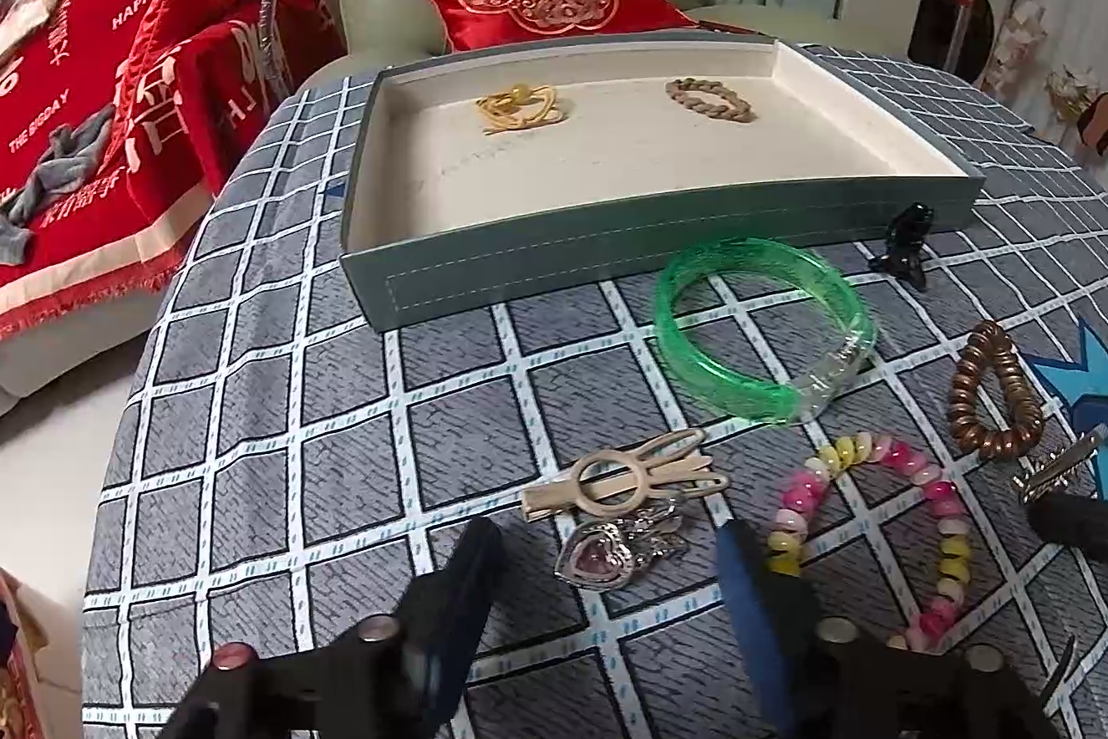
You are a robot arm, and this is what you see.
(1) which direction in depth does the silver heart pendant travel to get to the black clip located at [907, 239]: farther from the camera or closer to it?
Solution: Farther
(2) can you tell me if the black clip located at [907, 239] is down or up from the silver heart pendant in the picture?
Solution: Up
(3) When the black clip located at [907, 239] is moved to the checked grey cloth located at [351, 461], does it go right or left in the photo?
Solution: Left
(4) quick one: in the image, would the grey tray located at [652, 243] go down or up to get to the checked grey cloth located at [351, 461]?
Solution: Down
